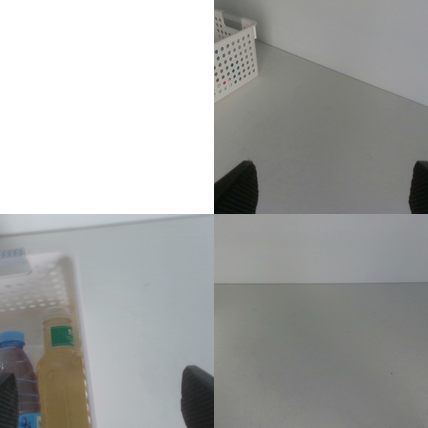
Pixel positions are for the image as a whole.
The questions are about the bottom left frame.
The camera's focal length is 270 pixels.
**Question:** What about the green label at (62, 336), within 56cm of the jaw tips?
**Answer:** yes

